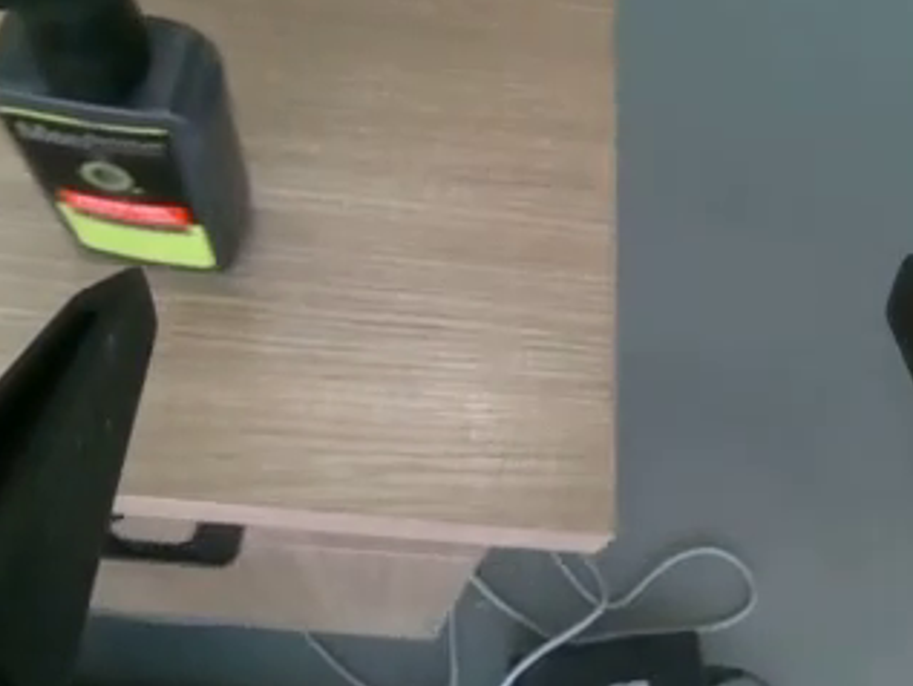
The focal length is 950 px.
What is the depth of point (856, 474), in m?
1.15
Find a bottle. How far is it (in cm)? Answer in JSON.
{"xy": [105, 85], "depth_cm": 26.5}
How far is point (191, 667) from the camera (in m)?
0.98
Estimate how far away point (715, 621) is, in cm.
105.2
